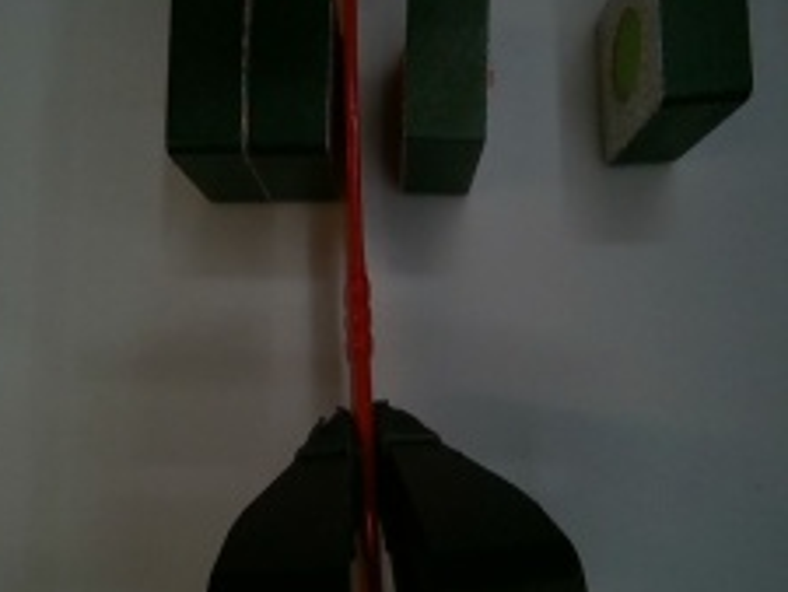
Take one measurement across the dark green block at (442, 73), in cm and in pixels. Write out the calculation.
Real size ≈ 1.6 cm
Endpoints: (404, 72), (484, 75)
Size in the image = √((484 - 404)² + (75 - 72)²) = 80 px
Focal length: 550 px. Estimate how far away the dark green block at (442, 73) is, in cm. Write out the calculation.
Distance = focal length · real size / size in the image = 550 · 1.6 / 80 = 11.0 cm
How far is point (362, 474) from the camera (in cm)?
11.6
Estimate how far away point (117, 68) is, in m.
0.149
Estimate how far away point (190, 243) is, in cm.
14.5
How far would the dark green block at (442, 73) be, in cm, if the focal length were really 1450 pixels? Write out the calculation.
Distance = focal length · real size / size in the image = 1450 · 1.6 / 80 = 29.0 cm
